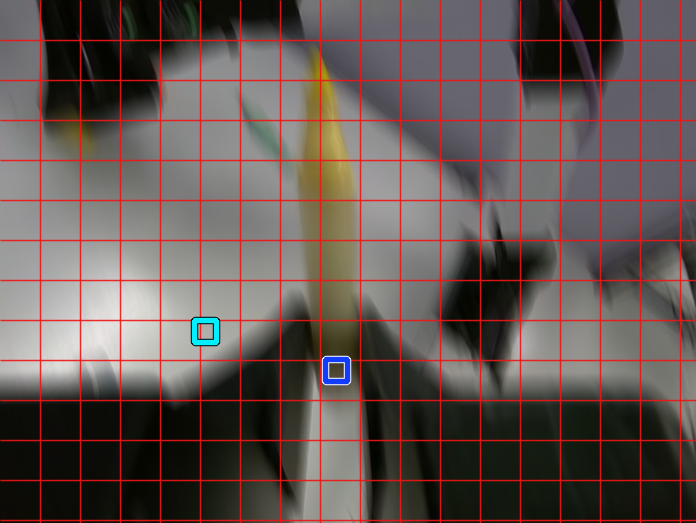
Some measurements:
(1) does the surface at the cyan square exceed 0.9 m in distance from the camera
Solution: Nope
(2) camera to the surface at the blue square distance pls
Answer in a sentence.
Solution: It's about 0.13 m away.
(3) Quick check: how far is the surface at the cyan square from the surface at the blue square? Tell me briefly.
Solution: Roughly 0.30 m in a straight line.
